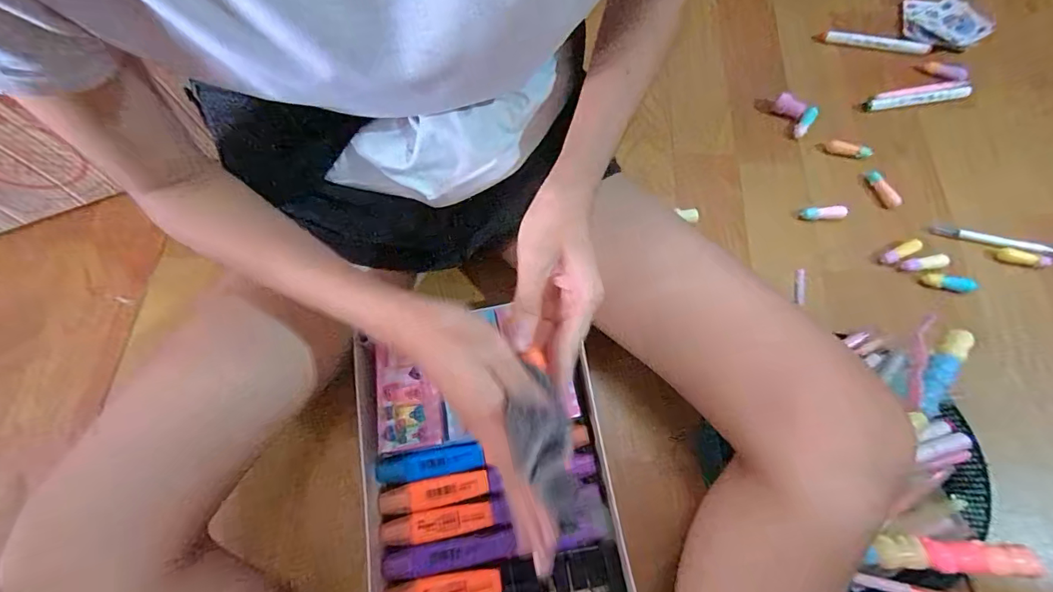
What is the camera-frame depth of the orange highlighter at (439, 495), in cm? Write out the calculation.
Edges: (378, 505), (497, 478)
True span across the line of sight ~ 11.8 cm
Span in the image = sqrt((497 - 378)**2 + (505 - 478)**2) = 122 px
Focal length ~ 450 px
Distance from the camera = focal length * true span / span in the image = 450 * 11.8 / 122 = 43.5 cm
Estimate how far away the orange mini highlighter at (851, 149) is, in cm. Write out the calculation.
Edges: (822, 144), (872, 154)
True span across the line of sight ~ 6.7 cm
Span in the image = sqrt((872 - 822)**2 + (154 - 144)**2) = 51 px
Distance from the camera = focal length * true span / span in the image = 450 * 6.7 / 51 = 59.1 cm
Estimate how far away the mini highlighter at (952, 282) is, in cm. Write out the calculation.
Edges: (917, 278), (978, 287)
True span across the line of sight ~ 7.1 cm
Span in the image = sqrt((978 - 917)**2 + (287 - 278)**2) = 62 px
Distance from the camera = focal length * true span / span in the image = 450 * 7.1 / 62 = 51.5 cm
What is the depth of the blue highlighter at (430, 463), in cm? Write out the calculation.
Edges: (375, 474), (484, 453)
True span across the line of sight ~ 10.6 cm
Span in the image = sqrt((484 - 375)**2 + (474 - 453)**2) = 111 px
Distance from the camera = focal length * true span / span in the image = 450 * 10.6 / 111 = 43.0 cm
